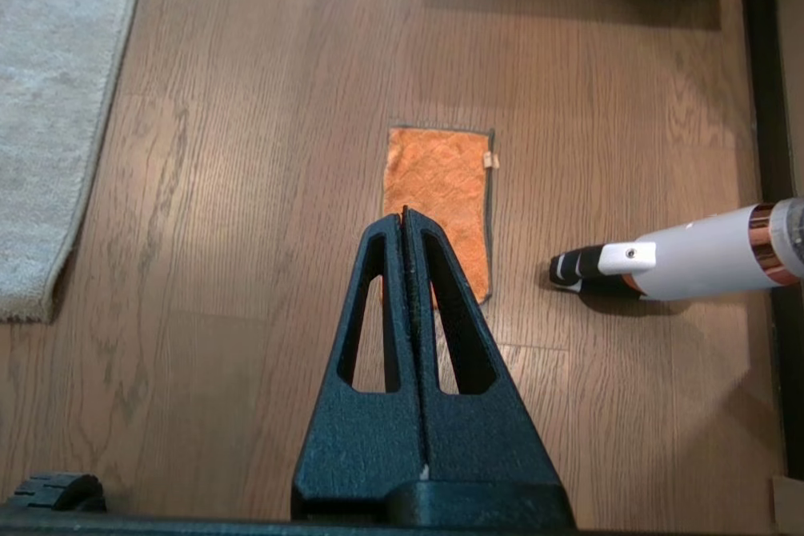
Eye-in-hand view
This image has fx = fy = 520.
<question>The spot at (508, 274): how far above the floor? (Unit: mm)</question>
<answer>0 mm</answer>
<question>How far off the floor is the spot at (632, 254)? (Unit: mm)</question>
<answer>128 mm</answer>
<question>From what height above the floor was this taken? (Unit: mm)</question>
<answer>653 mm</answer>
